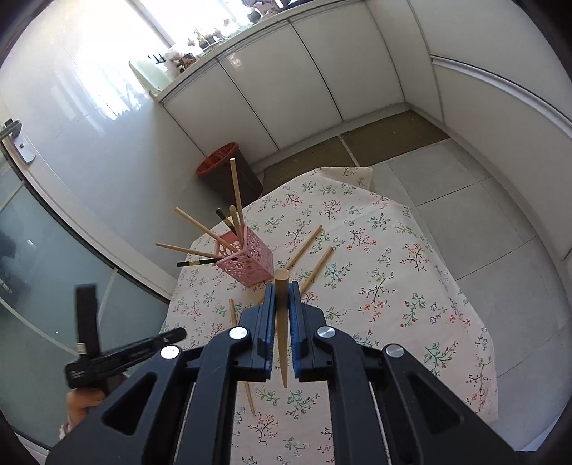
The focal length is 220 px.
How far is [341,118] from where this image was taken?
106.4cm

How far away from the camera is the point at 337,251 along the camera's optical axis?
1.285 ft

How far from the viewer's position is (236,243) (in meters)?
0.439

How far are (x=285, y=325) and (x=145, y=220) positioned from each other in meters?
0.801

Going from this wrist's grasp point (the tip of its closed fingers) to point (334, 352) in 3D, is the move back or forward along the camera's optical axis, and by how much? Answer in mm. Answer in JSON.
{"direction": "back", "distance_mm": 64}

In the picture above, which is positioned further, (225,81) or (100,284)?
(225,81)

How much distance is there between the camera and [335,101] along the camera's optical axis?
3.247ft

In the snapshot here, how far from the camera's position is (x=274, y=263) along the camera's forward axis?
0.455 metres

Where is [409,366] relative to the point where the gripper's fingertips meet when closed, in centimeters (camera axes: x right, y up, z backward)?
(3.9, -0.5, 7.7)

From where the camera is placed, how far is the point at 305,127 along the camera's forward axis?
1.114 meters

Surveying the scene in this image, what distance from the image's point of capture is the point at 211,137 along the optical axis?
1.134 meters

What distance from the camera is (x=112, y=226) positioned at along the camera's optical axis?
57.7cm

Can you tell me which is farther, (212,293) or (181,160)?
(181,160)

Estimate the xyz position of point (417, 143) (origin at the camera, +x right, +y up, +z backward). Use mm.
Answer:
(621, 428, -814)

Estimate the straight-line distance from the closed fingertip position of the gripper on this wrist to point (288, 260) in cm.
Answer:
31.1

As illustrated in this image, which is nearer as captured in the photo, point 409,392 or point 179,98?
point 409,392

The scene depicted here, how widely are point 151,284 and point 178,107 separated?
3.195 ft

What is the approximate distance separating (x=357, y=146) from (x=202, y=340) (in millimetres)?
1073

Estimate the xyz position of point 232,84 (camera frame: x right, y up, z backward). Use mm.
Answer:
(-254, 771, -906)

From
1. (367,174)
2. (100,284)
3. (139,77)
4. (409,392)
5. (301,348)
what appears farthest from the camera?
(139,77)

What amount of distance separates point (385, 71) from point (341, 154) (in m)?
0.556

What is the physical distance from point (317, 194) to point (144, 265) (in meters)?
0.514

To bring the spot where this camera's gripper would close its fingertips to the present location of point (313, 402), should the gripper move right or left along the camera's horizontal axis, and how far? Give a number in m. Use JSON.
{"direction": "right", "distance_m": 0.043}

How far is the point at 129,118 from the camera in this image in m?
0.717

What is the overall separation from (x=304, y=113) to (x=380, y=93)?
450 mm

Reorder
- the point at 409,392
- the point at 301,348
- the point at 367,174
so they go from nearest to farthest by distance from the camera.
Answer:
the point at 409,392 < the point at 301,348 < the point at 367,174

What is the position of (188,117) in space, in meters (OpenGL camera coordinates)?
(-0.526, 0.664, -1.024)
